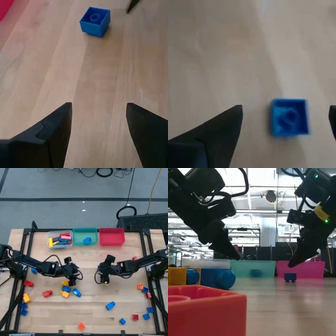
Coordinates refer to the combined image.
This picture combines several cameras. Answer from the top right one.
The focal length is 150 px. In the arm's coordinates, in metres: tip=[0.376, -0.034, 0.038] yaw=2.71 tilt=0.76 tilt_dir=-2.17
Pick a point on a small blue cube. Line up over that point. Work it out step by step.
Small blue cube: pixel (290, 117)
Going straight down, the gripper lands at: (279, 116)
Error right in the picture ≈ 0.011 m
Error up in the picture ≈ 0.001 m
Picture right, in the arm's axes = (cos(yaw), sin(yaw)) = (cos(2.71), sin(2.71)) = (-0.908, 0.418)
Picture up, in the arm's axes = (-sin(yaw), cos(yaw)) = (-0.418, -0.908)
Move = error right * picture right + error up * picture up = 0.011 * (-0.908, 0.418) + 0.001 * (-0.418, -0.908) = (-0.010, 0.004) m
New position = tip + move = (0.376, -0.034) + (-0.010, 0.004) = (0.366, -0.030) m
Distance to move = sqrt((-0.010)^2 + 0.004^2) = 0.011 m
Lined up before moving (within 0.02 m)? 0.011 < 0.02, so yes
